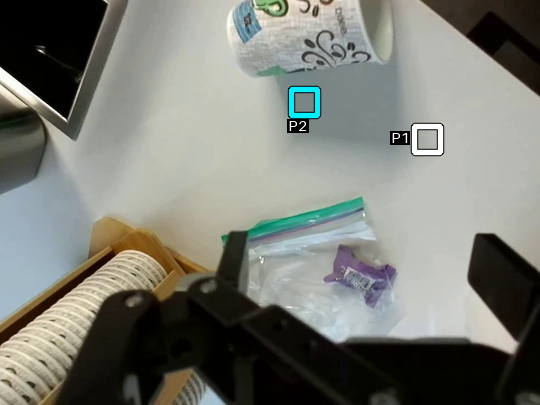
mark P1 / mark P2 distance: 12 centimeters
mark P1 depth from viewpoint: 37 centimeters
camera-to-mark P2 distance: 39 centimeters
